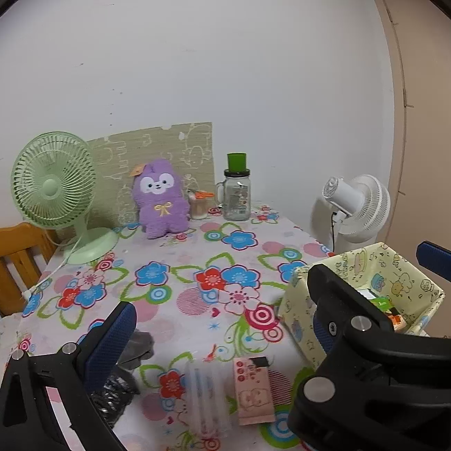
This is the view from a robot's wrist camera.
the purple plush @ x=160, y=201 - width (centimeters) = 12.4
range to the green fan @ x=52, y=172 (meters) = 0.304
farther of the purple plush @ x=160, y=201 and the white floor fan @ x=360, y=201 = white floor fan
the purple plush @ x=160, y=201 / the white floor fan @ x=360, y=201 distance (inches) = 27.7
